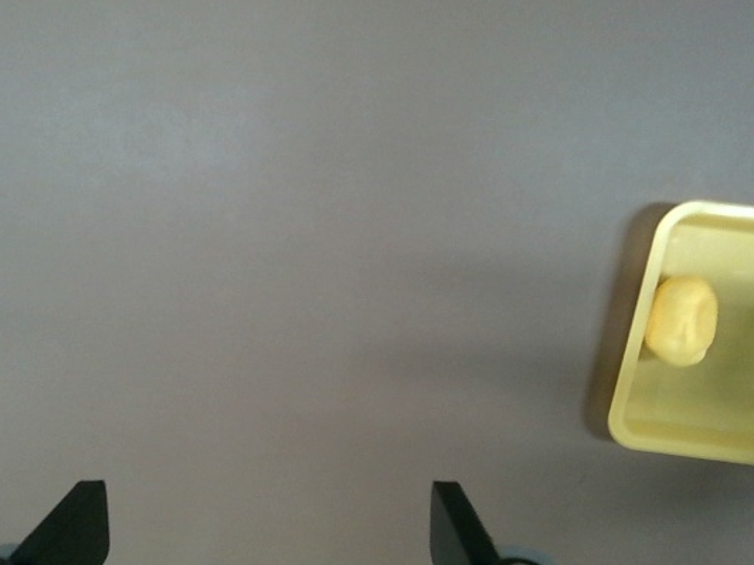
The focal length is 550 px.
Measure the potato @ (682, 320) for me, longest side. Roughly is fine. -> 90 mm
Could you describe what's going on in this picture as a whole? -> A mostly bare, greyish surface is seen from above, with a yellow tray partly cut off at the right edge. A rounded, pale yellow lump sits inside the tray. Two dark gripper fingers poke in along the bottom of the view.
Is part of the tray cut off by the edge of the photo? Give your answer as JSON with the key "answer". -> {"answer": "yes"}
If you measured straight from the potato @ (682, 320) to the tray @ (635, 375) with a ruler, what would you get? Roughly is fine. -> 83 mm
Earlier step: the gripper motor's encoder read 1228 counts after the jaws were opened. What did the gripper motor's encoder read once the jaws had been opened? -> The encoder read 1228 counts.
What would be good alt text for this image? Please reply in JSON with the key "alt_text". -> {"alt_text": "A yellow tray holding a rounded yellow object on a plain grey surface, with two dark gripper fingers at the bottom edge"}
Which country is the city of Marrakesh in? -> Morocco
